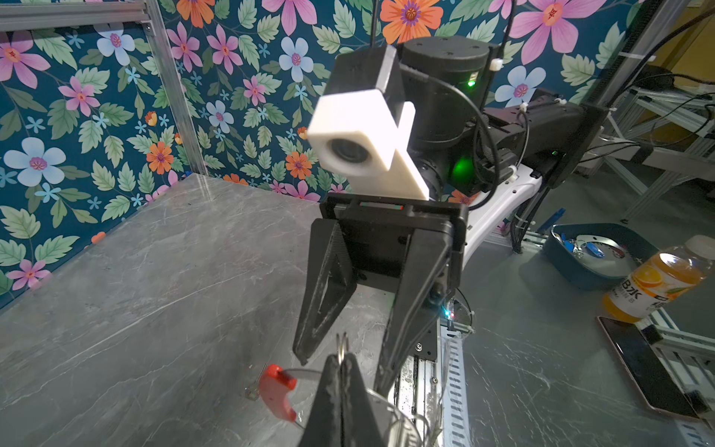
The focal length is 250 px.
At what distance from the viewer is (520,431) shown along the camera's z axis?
383mm

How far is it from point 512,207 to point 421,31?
37.4 cm

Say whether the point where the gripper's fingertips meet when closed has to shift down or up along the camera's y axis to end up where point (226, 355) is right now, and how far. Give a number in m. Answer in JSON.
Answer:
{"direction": "down", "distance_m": 0.159}

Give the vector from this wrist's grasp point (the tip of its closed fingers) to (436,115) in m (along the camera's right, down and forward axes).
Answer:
(0.067, -0.125, 0.084)

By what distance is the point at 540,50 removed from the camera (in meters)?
0.467

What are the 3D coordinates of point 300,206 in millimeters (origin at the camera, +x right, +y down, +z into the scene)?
(-126, -54, 738)

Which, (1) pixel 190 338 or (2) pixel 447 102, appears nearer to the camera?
(2) pixel 447 102

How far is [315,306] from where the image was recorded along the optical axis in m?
0.147

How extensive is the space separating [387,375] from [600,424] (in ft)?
1.749

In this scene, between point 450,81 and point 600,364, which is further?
point 600,364

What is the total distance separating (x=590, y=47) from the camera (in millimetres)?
449

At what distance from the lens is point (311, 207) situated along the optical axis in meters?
0.737

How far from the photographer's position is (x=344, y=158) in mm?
126

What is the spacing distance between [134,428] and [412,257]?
475 millimetres

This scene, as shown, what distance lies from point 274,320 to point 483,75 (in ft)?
1.547

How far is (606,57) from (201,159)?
1.043 metres

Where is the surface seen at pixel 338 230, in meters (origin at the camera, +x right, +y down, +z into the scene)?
(-0.003, 0.003, 0.169)

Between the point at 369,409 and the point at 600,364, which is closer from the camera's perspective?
the point at 369,409

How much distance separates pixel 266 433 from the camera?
14.31 inches

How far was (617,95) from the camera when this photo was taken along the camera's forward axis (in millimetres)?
445

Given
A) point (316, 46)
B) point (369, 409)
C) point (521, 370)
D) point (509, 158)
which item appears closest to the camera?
point (369, 409)

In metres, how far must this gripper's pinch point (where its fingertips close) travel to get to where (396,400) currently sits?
0.388

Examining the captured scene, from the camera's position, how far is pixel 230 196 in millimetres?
745

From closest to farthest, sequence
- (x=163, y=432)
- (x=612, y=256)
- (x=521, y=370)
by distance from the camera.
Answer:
(x=163, y=432), (x=521, y=370), (x=612, y=256)

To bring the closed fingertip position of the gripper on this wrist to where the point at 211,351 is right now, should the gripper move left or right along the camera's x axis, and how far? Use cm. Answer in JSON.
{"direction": "left", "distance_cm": 22.8}

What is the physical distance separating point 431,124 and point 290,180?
0.683 meters

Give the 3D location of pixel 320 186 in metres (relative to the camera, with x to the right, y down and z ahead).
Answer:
(-0.072, -0.117, 0.802)
